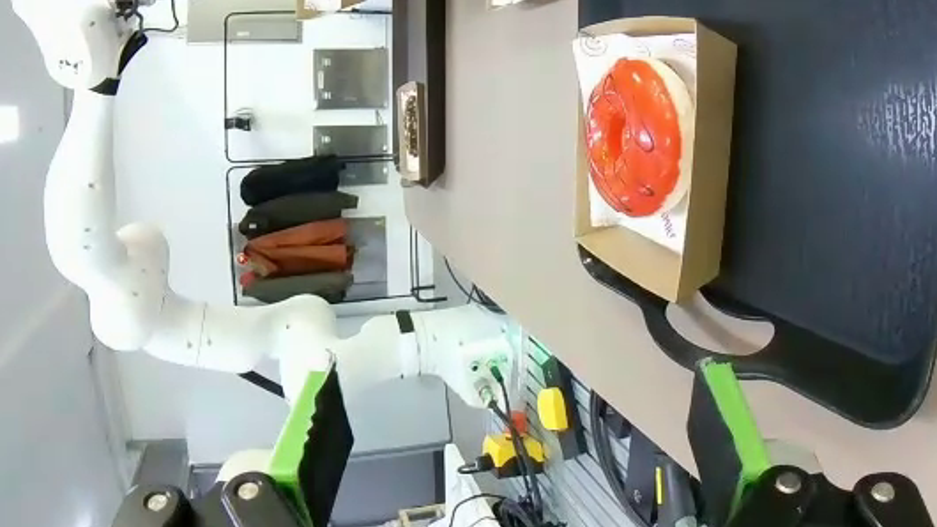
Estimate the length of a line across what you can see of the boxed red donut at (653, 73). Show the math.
Physical size ≈ 15.2 cm
Opposite edges: (655, 18), (655, 292)
Apparent size = 292 - 18 = 274 px
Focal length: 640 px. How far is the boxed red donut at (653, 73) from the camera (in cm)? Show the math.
Distance from the camera = focal length × physical size / apparent size = 640 × 15.2 / 274 = 35.5 cm
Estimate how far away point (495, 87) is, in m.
0.69
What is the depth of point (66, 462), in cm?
290.0
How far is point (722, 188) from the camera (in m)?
0.32
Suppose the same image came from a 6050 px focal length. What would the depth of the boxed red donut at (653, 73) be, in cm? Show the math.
Distance from the camera = focal length × physical size / apparent size = 6050 × 15.2 / 274 = 335.6 cm
